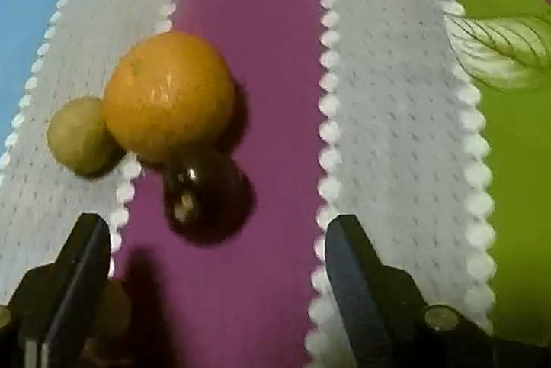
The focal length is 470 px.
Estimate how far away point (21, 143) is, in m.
0.174
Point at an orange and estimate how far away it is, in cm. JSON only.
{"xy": [169, 96], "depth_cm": 13.5}
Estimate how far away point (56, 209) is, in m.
0.156
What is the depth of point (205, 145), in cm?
13.7
